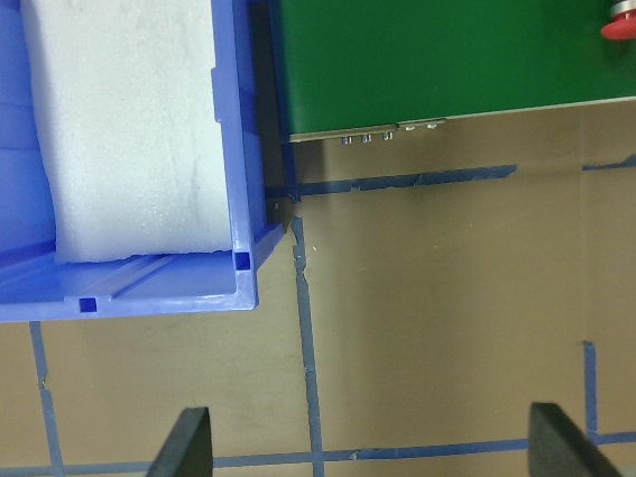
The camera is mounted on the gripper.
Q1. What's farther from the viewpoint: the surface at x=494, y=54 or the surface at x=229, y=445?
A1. That's the surface at x=229, y=445.

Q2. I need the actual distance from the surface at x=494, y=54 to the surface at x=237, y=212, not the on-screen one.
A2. About 198 mm apart.

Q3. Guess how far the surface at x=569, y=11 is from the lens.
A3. Roughly 334 mm from the viewpoint.

